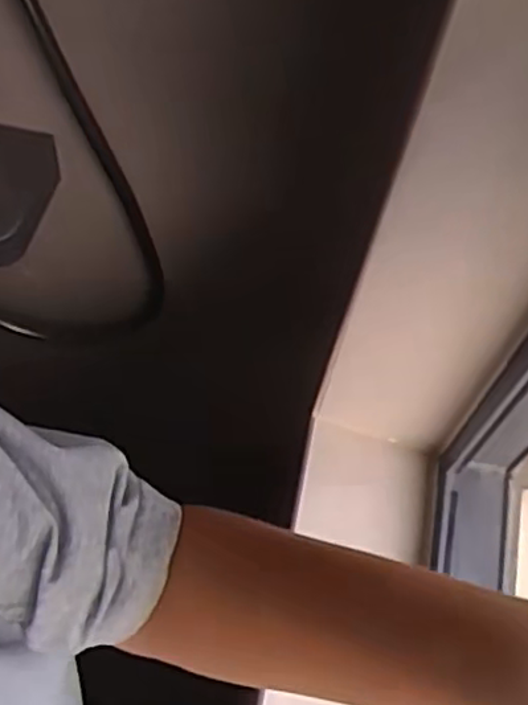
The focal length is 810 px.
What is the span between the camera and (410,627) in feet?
0.842

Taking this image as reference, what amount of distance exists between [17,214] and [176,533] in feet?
1.458

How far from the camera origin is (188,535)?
35.7 centimetres

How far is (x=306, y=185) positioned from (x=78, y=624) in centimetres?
43.1

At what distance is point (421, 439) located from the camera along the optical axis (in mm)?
601

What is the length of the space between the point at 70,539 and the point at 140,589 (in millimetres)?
44

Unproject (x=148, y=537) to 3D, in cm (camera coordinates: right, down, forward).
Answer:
(-5.2, 8.4, 35.9)

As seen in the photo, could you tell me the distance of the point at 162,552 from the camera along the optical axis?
1.162ft

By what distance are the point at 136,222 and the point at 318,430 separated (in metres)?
0.341

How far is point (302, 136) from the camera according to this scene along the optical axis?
2.050 ft

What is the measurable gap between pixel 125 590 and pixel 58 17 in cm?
52.2

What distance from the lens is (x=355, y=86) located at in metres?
0.569

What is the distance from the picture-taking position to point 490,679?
22.9 cm

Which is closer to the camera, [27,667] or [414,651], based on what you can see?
[414,651]

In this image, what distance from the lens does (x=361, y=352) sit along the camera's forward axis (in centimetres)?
58.8

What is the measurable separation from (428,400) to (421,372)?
0.022 m

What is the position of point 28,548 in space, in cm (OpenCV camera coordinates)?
(-9.8, 8.2, 32.9)

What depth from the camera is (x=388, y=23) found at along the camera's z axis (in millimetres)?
506

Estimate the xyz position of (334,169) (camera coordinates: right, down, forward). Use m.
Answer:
(0.054, -0.143, 0.656)
